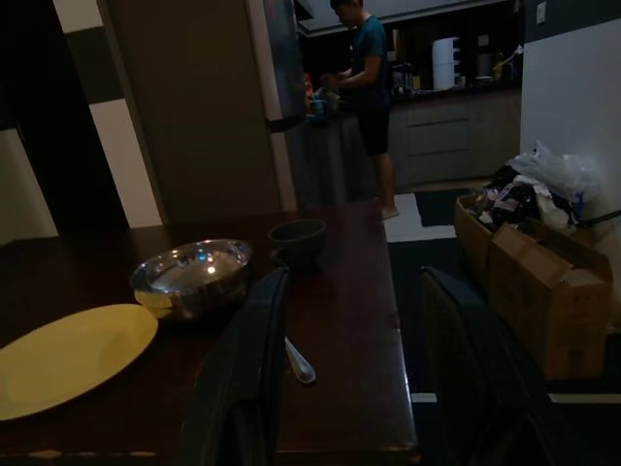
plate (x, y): (67, 355)
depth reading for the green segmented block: not visible
